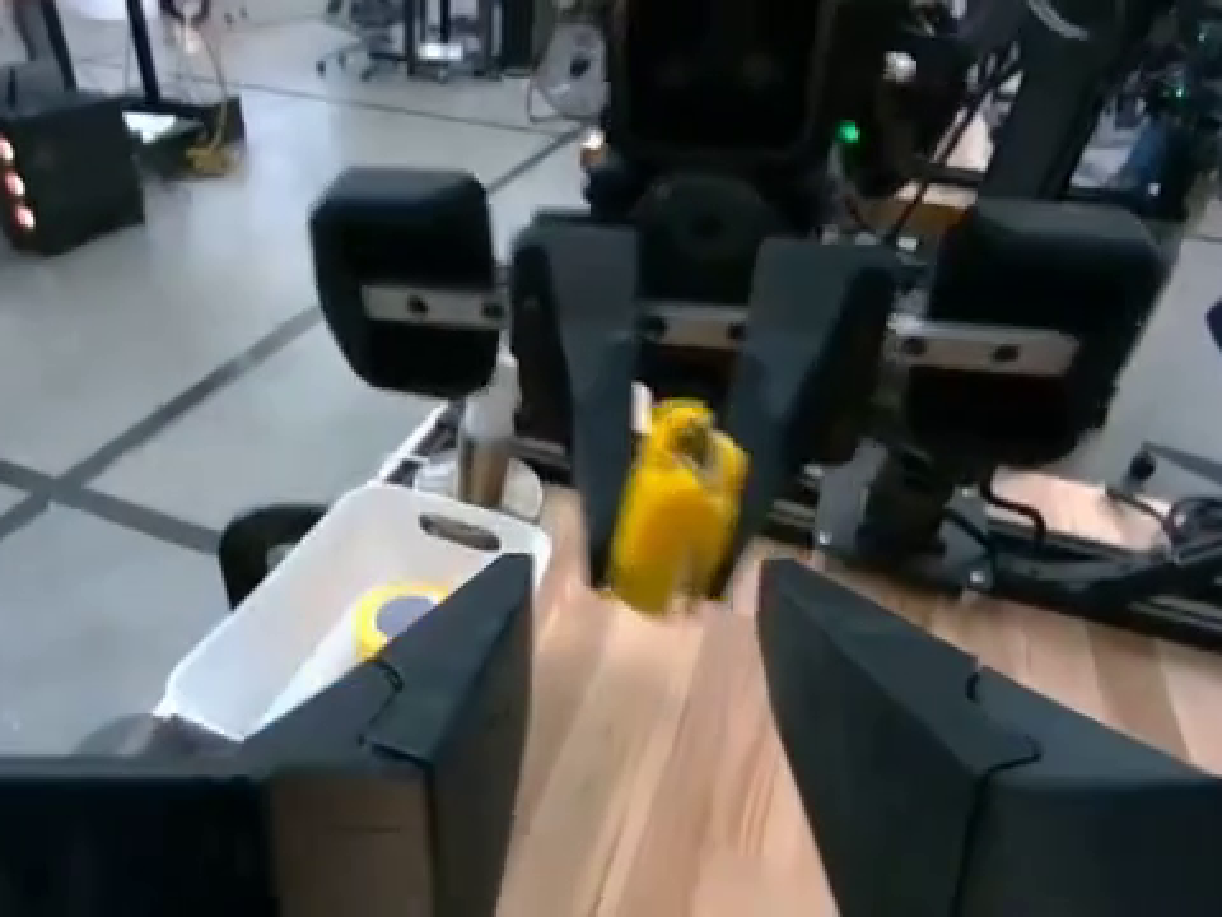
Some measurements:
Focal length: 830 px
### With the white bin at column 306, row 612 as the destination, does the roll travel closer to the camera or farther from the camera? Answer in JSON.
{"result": "farther"}

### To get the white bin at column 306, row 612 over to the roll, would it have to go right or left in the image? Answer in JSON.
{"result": "right"}

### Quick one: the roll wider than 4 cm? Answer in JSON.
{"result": false}

